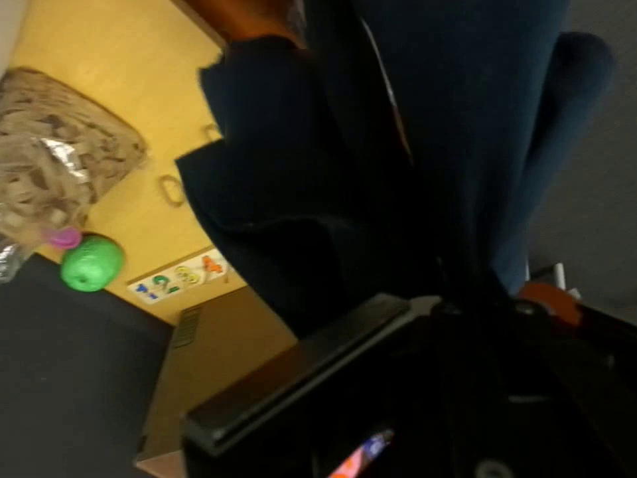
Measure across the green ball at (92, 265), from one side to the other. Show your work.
True size ≈ 6.6 cm
Opposite edges: (77, 246), (107, 284)
Apparent size = √((107 - 77)² + (284 - 246)²) = 48 px
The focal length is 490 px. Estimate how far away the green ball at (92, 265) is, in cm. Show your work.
Depth = focal length × true size / apparent size = 490 × 6.6 / 48 = 67.4 cm
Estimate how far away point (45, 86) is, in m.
0.556
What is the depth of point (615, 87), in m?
1.412
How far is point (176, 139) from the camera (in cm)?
63.7
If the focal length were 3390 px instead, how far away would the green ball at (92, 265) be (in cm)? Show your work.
Depth = focal length × true size / apparent size = 3390 × 6.6 / 48 = 466.1 cm
